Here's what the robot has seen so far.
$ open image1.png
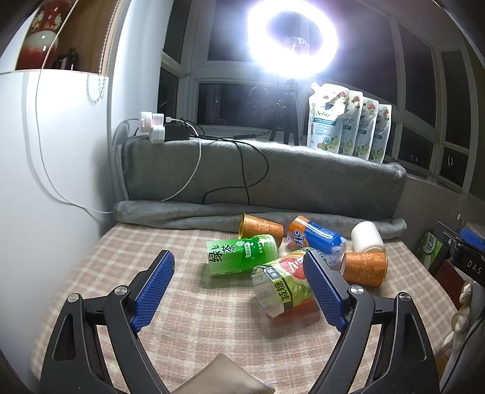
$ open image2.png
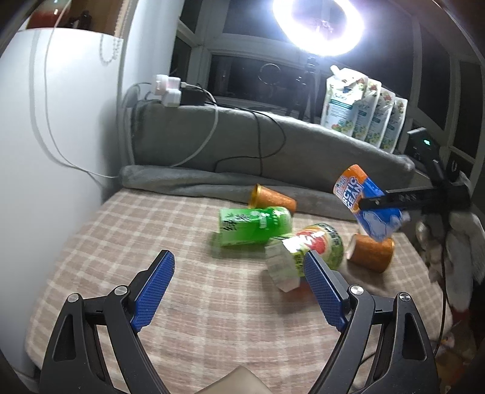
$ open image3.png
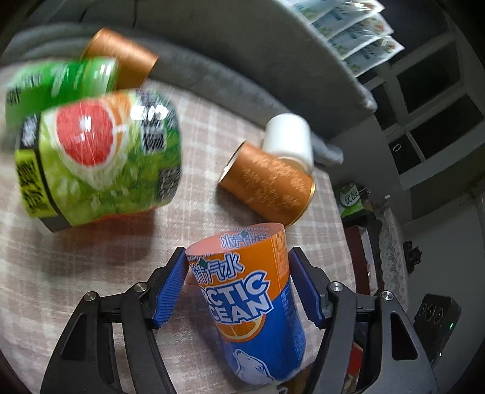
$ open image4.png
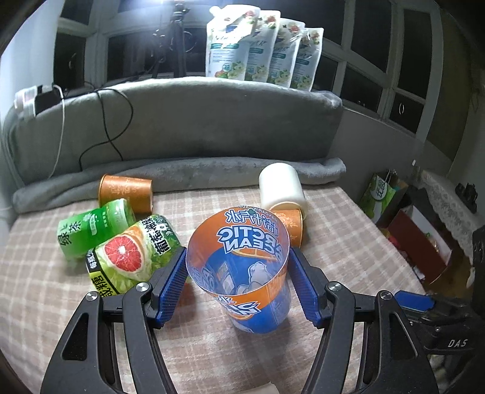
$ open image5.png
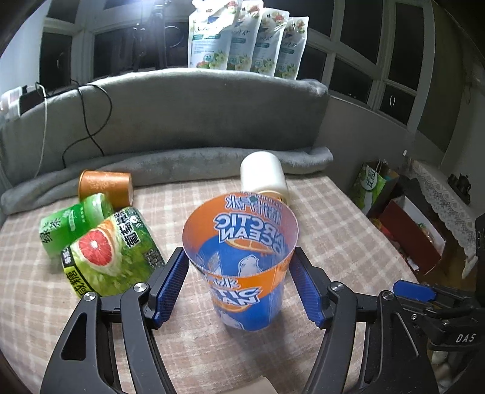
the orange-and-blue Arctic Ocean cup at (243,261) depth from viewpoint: 15 cm
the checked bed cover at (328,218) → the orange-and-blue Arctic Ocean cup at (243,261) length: 22 cm
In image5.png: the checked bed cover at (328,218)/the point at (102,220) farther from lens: the checked bed cover at (328,218)
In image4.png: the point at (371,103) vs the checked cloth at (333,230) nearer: the checked cloth at (333,230)
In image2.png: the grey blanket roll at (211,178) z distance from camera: 42 cm
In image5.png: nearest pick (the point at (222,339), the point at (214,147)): the point at (222,339)
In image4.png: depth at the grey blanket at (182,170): 32 cm
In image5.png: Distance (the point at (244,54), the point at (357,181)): 57 cm
